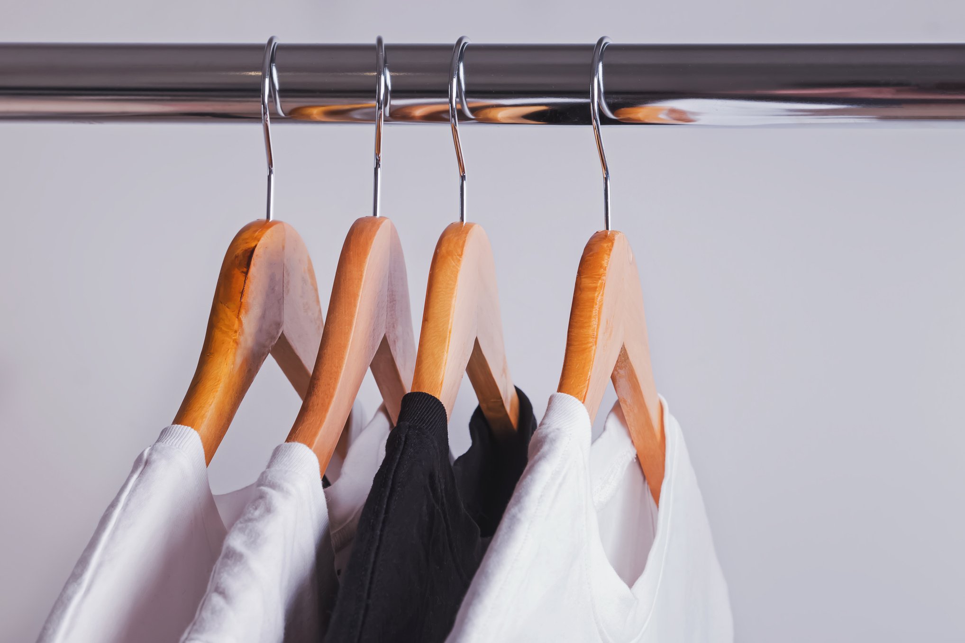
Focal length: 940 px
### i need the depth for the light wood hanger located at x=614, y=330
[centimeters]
About 34 centimeters from the camera.

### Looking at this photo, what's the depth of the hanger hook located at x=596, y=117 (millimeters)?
333 millimeters from the camera.

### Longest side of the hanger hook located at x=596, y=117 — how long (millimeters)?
Maybe 66 millimeters.

